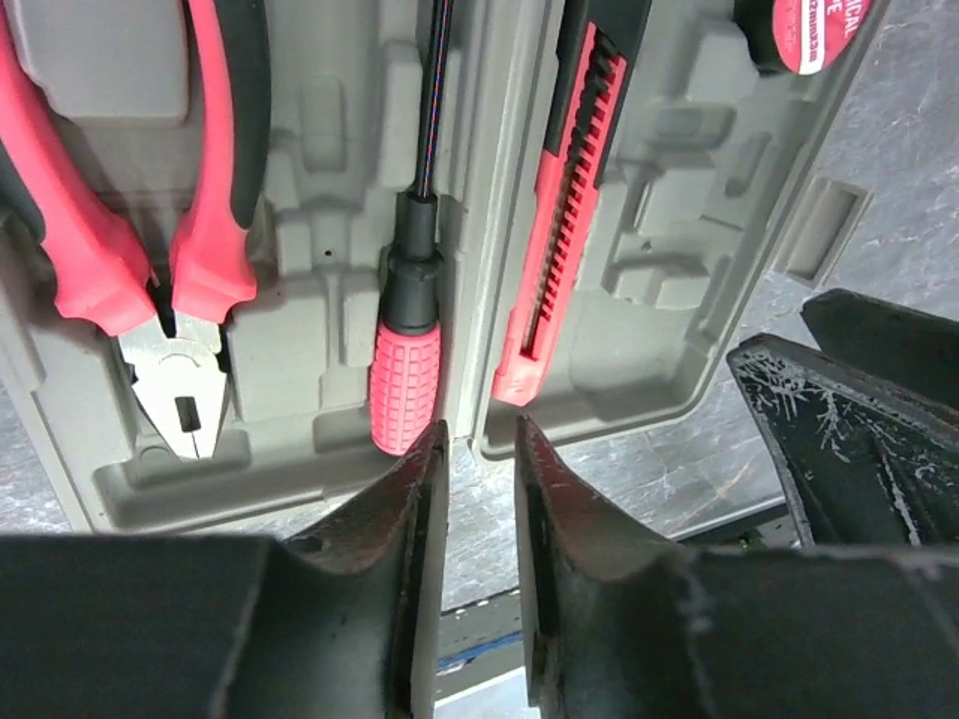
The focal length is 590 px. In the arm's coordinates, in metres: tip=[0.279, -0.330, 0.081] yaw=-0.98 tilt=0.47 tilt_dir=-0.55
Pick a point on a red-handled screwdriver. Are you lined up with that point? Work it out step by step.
Red-handled screwdriver: at (408, 382)
Going straight down, the gripper lands at: (418, 339)
Error right in the picture ≈ -0.005 m
Error up in the picture ≈ -0.016 m
Picture right, in the arm's axes = (cos(yaw), sin(yaw)) = (cos(-0.98), sin(-0.98)) = (0.557, -0.830)
Picture up, in the arm's axes = (-sin(yaw), cos(yaw)) = (0.830, 0.557)
Move = error right × picture right + error up × picture up = -0.005 × (0.557, -0.830) + (-0.016) × (0.830, 0.557) = (-0.016, -0.005) m
Goal = tip + move = (0.279, -0.330) + (-0.016, -0.005) = (0.263, -0.335) m
Distance to move = √((-0.016)² + (-0.005)²) = 0.017 m
Lined up (within 0.02 m)? 0.017 < 0.02, so yes
